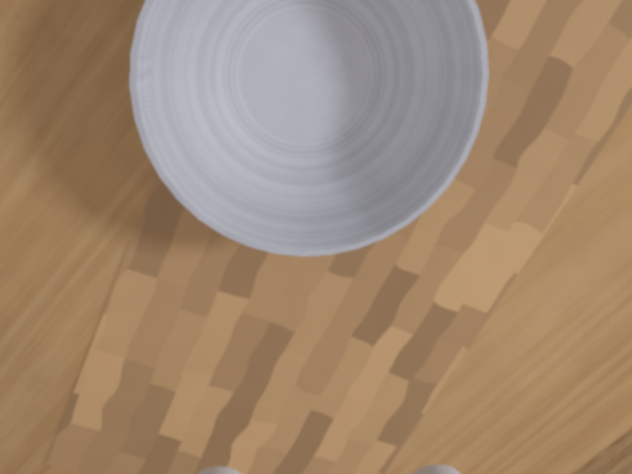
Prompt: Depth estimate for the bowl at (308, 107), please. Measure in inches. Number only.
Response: 12

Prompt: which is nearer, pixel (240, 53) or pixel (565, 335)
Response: pixel (240, 53)

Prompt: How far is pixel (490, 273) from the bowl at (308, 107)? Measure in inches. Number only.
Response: 6

